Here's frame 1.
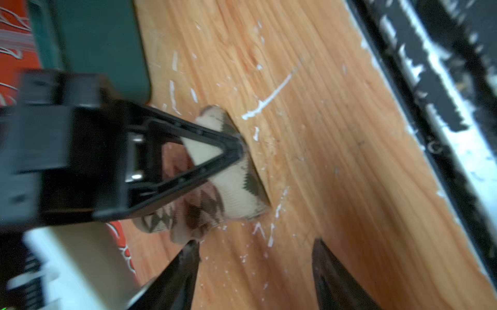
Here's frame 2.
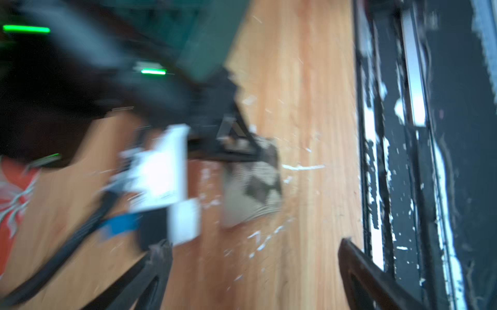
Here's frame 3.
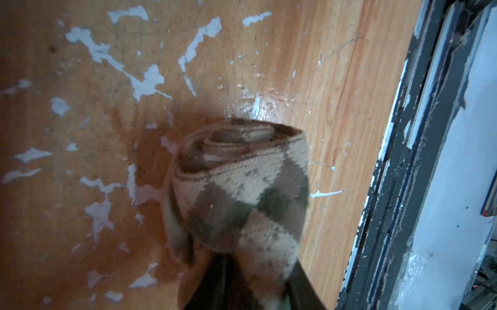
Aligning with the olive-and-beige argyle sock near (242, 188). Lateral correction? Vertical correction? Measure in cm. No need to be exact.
0 cm to the left / 5 cm up.
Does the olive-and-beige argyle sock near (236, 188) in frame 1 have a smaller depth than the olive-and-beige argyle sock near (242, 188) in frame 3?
No.
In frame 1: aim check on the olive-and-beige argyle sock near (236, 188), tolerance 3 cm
Yes.
